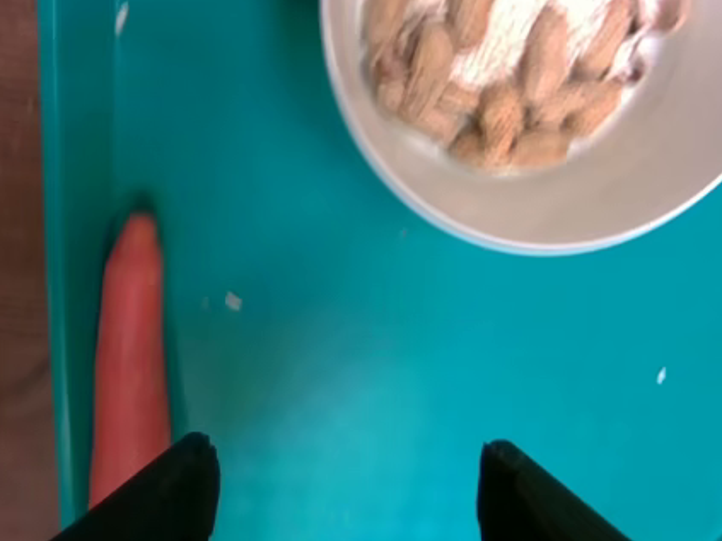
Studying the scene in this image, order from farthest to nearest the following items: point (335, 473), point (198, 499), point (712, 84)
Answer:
point (335, 473)
point (712, 84)
point (198, 499)

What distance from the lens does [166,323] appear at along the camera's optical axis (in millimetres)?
192

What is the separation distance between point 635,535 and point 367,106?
23.0 centimetres

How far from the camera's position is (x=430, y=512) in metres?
0.23

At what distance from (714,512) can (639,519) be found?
0.119ft

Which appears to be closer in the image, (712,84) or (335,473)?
(712,84)

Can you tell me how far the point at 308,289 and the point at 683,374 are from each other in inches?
6.12

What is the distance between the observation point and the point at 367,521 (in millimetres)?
233

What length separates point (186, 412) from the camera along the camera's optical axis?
20.5 centimetres

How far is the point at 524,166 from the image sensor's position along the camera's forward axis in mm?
170

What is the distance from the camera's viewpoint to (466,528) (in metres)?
0.24

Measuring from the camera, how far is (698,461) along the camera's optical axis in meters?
0.24

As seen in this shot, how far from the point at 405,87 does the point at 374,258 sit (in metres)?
0.06

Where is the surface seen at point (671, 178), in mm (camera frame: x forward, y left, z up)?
(151, -84, 25)

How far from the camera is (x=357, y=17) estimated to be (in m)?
0.15

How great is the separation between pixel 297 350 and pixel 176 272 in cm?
5.1

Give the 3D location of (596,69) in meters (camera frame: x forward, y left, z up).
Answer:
(0.164, -0.070, 0.060)

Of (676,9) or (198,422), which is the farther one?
(198,422)

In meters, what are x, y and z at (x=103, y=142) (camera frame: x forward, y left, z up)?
(0.167, 0.079, 0.039)

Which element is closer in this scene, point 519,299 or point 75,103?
point 75,103

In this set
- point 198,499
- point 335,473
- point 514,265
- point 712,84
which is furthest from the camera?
point 335,473

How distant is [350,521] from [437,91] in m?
0.17

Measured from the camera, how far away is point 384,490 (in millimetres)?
228
